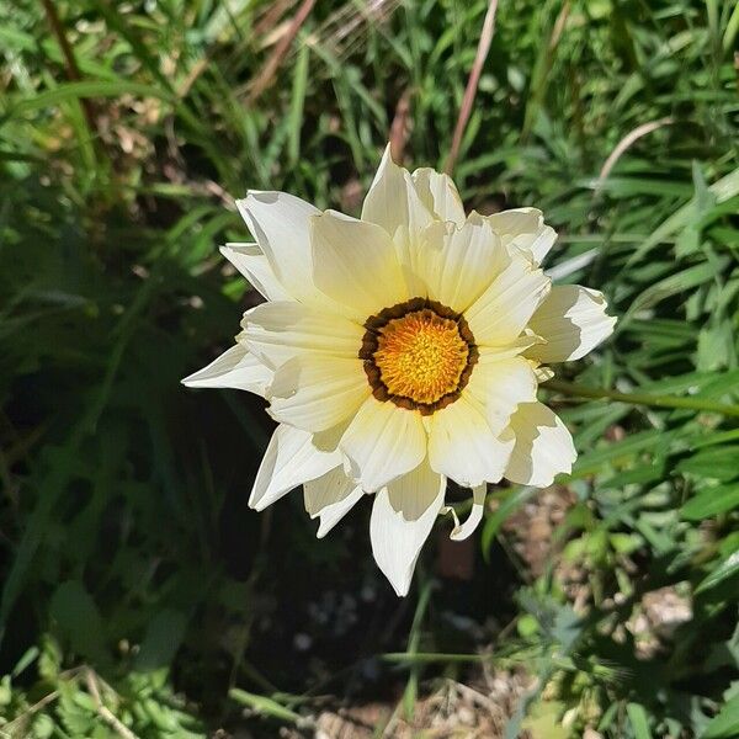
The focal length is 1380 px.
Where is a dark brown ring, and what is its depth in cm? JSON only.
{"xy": [375, 346], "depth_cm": 25.1}
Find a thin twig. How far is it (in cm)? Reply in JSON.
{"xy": [626, 145], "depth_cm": 33.4}
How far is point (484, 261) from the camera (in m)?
0.235
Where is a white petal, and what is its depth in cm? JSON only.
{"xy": [404, 522], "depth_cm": 24.7}
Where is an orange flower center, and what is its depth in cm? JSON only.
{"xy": [418, 355], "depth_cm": 24.6}
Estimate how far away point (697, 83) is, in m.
0.350
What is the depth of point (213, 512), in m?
0.378
